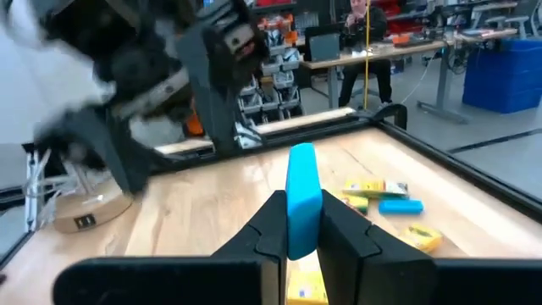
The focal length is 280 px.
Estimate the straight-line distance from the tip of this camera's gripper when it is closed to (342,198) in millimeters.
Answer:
331

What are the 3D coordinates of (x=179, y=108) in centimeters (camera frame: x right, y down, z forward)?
(-7.5, -3.7, 21.9)

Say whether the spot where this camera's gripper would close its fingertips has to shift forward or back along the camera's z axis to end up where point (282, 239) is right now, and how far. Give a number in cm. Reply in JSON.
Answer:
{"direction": "back", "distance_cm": 4.3}

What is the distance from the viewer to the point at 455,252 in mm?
316

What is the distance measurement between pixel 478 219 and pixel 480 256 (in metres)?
0.07

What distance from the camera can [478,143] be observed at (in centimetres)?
221.0

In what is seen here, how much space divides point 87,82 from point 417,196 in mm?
544

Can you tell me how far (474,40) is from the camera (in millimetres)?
2309

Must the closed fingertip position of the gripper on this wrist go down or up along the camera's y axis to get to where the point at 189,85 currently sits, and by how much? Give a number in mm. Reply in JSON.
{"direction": "up", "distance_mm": 70}

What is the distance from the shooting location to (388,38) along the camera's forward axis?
8.010 ft

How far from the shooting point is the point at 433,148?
51.1 cm

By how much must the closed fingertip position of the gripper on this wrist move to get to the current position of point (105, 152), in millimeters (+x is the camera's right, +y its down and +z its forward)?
(-119, -20, 68)

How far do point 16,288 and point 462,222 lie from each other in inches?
23.62

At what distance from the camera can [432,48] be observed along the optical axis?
2266mm

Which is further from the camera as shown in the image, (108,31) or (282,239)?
(108,31)

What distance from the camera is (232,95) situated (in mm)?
193

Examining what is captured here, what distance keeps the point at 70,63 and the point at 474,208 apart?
613 mm

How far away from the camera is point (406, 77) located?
13.285 feet

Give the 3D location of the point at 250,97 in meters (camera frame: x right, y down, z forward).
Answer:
(-0.176, -0.453, 2.198)

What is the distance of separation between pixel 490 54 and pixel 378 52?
4.243 feet

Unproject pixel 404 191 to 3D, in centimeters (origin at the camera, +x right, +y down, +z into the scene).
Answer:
(19.6, 5.5, 40.3)

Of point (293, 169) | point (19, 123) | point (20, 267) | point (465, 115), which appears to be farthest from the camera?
point (465, 115)

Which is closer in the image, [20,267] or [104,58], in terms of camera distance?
[104,58]

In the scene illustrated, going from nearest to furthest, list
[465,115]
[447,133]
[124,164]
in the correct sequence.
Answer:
[124,164] < [447,133] < [465,115]

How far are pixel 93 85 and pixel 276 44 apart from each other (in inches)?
71.76

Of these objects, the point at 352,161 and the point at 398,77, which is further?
the point at 398,77

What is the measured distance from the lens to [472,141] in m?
2.25
